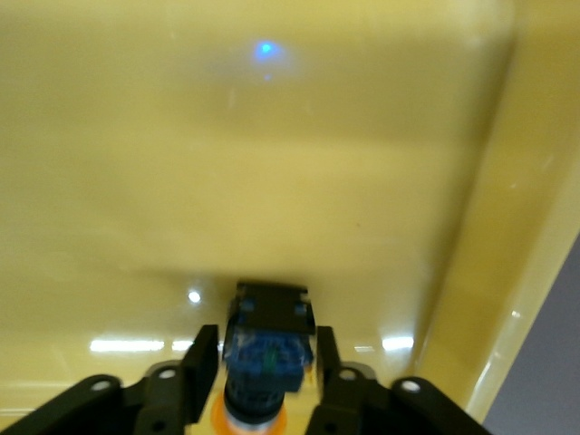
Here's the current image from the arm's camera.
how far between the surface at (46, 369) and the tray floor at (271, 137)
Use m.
0.178 meters

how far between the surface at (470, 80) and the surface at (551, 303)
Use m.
0.124 meters

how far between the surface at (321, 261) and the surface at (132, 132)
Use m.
0.094 meters

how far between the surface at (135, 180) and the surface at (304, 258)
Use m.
0.078 meters

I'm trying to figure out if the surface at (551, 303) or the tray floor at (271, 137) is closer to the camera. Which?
the tray floor at (271, 137)

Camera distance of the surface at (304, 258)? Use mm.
159 millimeters

